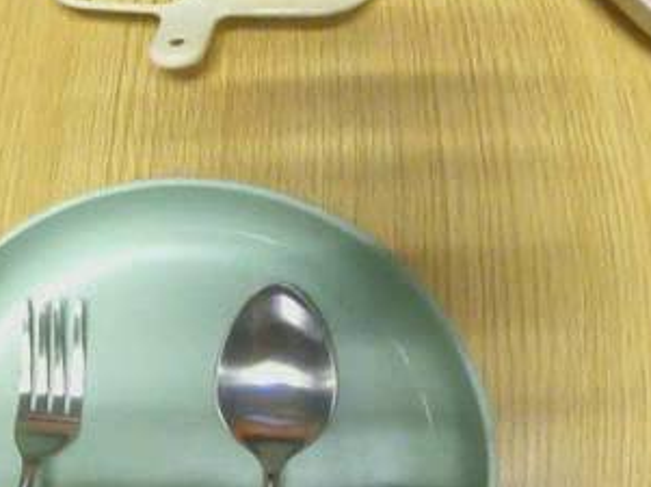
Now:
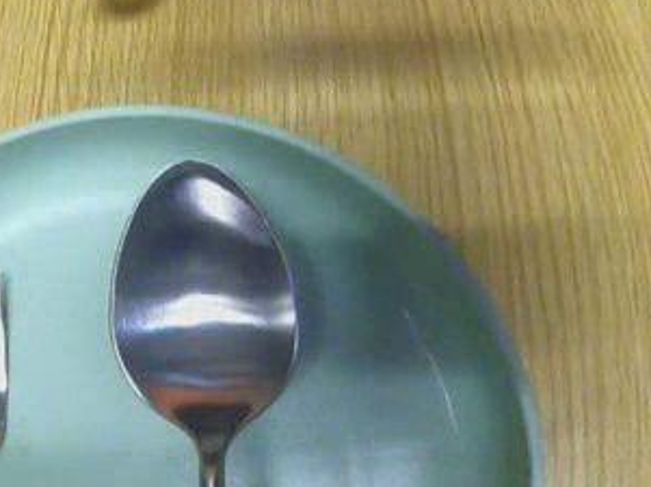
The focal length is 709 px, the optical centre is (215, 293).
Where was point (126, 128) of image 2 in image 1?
[191, 194]
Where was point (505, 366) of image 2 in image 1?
[472, 395]
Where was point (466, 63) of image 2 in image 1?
[463, 141]
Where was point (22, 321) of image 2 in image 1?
[98, 341]
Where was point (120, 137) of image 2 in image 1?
[185, 200]
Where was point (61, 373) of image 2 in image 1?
[127, 383]
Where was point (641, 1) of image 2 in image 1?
[621, 86]
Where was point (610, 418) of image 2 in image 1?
[557, 435]
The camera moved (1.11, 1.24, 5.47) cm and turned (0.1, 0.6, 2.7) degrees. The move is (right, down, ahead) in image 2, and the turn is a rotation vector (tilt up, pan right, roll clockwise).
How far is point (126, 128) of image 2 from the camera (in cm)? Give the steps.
Same point in image 1: (191, 194)
Lens distortion: too large to triangulate
Depth by eye: about 18.8 cm
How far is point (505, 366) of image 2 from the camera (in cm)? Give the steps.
Same point in image 1: (472, 395)
Lens distortion: too large to triangulate
Depth by eye: about 15.8 cm
